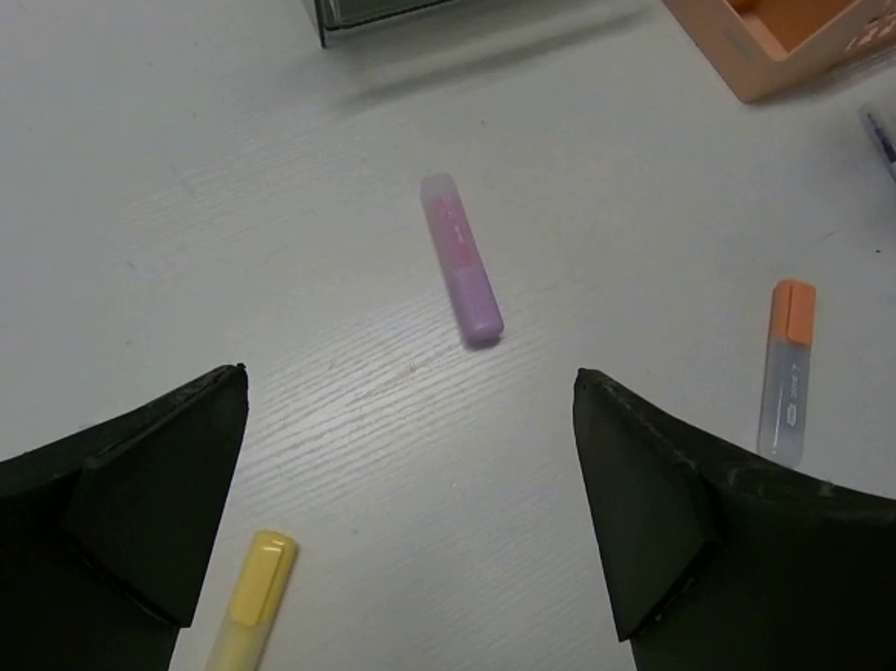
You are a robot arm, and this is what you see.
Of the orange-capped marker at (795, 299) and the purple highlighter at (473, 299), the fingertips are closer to the purple highlighter.
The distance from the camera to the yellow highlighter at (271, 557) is 31 centimeters.
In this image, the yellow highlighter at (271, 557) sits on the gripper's left.
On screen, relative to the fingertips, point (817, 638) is lower.
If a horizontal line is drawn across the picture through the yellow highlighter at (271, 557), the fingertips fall above it.
